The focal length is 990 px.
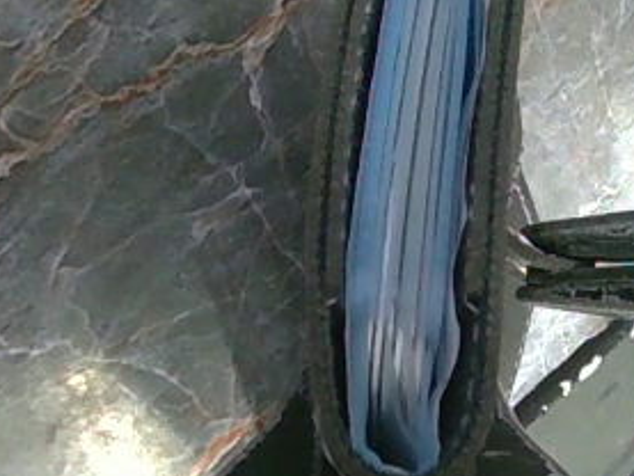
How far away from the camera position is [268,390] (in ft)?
0.55

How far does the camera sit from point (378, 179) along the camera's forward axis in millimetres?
97

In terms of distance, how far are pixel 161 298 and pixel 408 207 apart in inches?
2.28

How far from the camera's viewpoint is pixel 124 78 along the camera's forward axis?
0.422ft

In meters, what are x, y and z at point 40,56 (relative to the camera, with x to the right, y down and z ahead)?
(-0.032, -0.021, 0.120)

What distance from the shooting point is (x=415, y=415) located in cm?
9.5

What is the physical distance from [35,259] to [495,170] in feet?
0.20

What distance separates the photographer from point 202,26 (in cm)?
13.3

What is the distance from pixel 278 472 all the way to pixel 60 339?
5.1 cm

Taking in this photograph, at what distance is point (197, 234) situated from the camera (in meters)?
0.14

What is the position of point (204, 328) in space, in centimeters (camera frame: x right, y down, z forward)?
(-1.7, 1.4, 15.3)

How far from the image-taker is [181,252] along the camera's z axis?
144 millimetres

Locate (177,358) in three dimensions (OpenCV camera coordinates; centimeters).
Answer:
(-2.1, 1.8, 15.1)

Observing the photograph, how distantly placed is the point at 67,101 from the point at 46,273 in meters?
0.02

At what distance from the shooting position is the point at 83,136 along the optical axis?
0.13m

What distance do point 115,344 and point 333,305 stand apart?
55 millimetres

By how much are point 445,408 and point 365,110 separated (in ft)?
0.10

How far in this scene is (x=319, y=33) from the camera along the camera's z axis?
147mm
